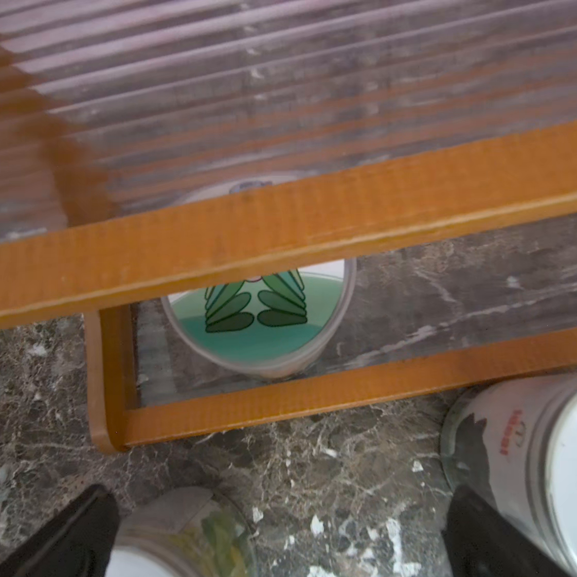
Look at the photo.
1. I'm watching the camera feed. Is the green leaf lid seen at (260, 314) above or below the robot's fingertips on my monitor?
Above
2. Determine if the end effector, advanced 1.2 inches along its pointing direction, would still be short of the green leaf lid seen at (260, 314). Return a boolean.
True
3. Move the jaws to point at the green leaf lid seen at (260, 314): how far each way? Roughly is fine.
0 inches left / 1 inch up
